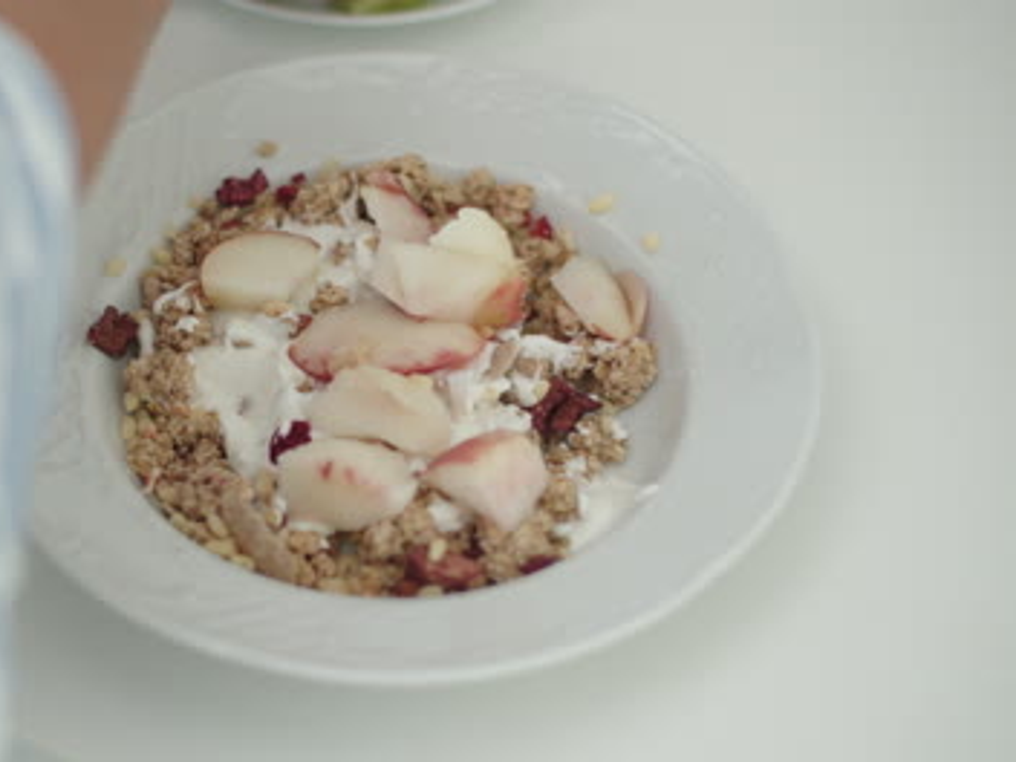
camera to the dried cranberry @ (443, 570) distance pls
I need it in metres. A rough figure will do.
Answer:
0.72 m.
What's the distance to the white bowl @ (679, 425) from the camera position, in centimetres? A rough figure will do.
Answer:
76 cm.
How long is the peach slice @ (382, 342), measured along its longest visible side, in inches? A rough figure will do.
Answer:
2 in.
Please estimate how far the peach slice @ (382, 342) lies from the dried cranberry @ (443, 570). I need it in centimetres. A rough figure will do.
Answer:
9 cm.
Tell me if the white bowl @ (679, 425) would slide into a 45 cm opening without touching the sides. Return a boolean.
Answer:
True
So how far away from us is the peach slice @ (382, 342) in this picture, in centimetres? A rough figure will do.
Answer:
77 cm.
